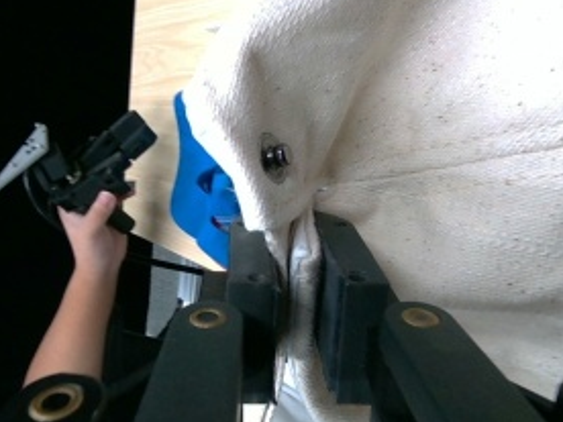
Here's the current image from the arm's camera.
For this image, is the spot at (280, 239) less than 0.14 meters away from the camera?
Yes.
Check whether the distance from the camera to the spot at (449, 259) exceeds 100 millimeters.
Yes.
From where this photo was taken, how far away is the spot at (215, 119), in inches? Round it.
3 inches.
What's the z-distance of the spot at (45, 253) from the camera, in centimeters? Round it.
124 centimeters.
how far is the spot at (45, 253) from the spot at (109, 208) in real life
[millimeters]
911 millimeters.
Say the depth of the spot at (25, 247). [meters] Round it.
1.20 meters.
